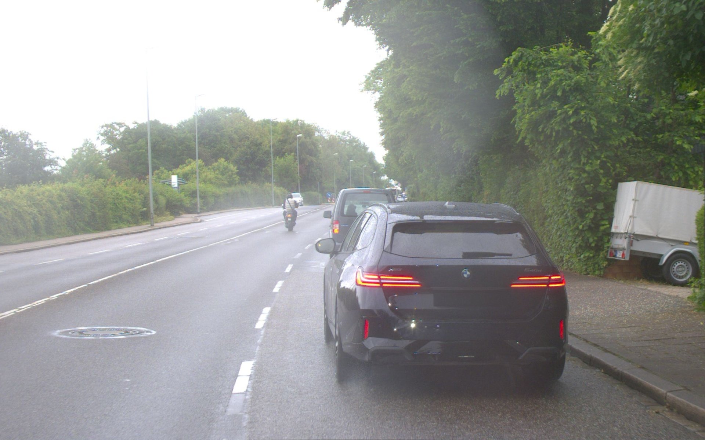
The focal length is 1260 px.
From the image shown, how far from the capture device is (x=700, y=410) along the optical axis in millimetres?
8846

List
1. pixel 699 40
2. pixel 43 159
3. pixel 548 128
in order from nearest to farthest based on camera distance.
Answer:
pixel 699 40 → pixel 548 128 → pixel 43 159

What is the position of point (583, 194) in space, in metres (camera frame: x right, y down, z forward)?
(4.11, -0.37, 22.15)

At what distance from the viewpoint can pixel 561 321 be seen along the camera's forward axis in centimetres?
926

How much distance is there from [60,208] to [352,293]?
150ft

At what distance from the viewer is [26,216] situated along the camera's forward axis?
1906 inches

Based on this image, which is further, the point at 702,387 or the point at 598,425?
the point at 702,387

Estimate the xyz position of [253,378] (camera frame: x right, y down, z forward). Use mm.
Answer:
(-832, 1398, 10817)

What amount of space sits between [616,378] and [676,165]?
15.1m

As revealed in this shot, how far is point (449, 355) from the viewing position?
913cm

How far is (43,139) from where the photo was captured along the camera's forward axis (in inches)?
2570

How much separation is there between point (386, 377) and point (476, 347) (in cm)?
69

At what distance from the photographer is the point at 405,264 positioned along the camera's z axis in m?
9.18

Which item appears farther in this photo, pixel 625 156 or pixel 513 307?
pixel 625 156

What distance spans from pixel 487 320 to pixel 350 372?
107 centimetres

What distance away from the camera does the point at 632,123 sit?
23839mm

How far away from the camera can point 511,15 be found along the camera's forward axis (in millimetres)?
27638

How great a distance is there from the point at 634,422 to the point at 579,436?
424mm

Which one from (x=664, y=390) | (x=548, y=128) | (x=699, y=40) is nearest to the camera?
(x=664, y=390)

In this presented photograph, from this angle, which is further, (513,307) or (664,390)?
(664,390)

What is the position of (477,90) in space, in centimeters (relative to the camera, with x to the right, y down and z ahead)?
(305, -296, 3006)

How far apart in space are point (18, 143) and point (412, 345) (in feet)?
193

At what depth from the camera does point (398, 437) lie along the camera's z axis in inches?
347
